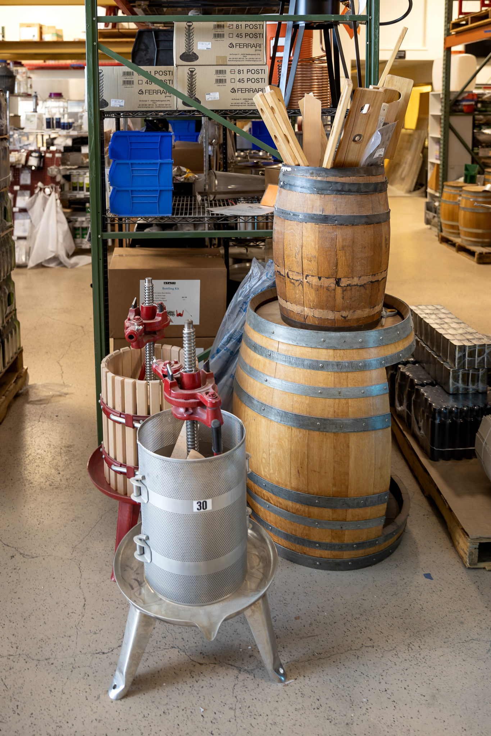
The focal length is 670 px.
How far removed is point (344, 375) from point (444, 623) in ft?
2.87

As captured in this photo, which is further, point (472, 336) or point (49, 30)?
point (49, 30)

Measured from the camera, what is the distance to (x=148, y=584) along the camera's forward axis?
188 centimetres

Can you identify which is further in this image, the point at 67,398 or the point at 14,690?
the point at 67,398

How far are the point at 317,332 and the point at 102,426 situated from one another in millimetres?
1404

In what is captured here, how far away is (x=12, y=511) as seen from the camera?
9.25ft

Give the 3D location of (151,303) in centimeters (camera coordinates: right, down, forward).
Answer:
(-34, -23, 241)

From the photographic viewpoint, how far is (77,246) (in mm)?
8383

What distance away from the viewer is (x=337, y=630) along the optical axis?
7.09 ft

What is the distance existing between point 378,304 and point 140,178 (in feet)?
4.56

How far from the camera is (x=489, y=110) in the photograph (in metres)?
9.20

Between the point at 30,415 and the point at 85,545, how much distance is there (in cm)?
134

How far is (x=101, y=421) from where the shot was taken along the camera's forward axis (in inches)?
133

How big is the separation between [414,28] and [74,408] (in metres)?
11.6

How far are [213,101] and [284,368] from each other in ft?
4.88

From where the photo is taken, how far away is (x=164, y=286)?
334 cm

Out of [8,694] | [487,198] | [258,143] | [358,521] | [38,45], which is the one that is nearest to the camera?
[8,694]

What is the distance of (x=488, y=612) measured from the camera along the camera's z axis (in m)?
2.24

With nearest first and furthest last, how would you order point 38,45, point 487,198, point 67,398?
point 67,398 < point 487,198 < point 38,45

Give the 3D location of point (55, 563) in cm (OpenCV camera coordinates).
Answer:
(-71, 73, 249)

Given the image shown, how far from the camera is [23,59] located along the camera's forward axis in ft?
32.6

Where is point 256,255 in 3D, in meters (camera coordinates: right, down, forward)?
(0.10, -1.03, 6.12)

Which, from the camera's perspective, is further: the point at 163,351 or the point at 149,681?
the point at 163,351
